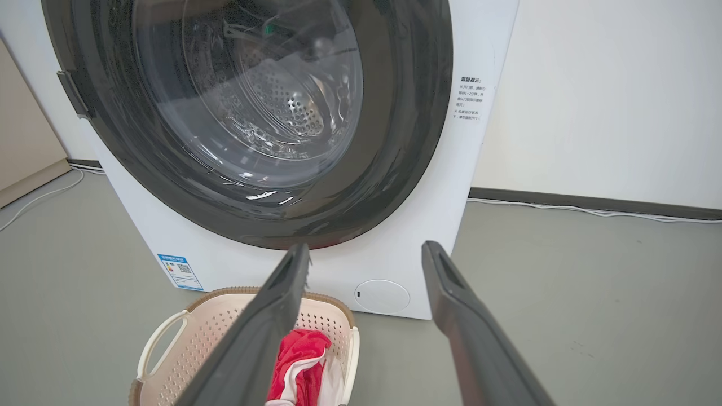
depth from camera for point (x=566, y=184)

~0.844 meters.

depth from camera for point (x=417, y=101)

~0.290 meters.

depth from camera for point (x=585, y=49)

~0.627 meters.

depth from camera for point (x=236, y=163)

~0.425 meters.

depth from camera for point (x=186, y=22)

~0.336 meters.

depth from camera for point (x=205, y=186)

~0.428 meters.

